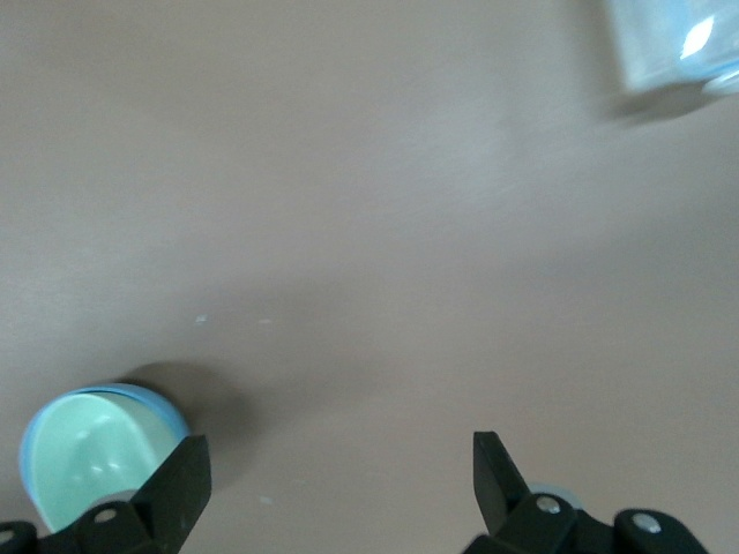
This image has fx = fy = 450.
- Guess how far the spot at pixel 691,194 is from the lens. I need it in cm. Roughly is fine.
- The spot at pixel 691,194 appears at a camera distance of 39 cm.
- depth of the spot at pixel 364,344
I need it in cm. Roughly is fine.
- The camera is separated from the spot at pixel 364,344 by 40 cm.
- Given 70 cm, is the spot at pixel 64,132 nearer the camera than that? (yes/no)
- yes
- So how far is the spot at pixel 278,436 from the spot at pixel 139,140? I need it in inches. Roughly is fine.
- The direct distance between the spot at pixel 278,436 and the spot at pixel 139,140 works out to 11 in.
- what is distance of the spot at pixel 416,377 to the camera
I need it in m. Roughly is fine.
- The spot at pixel 416,377 is at a depth of 0.40 m.
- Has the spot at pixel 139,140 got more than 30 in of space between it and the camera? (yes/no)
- no
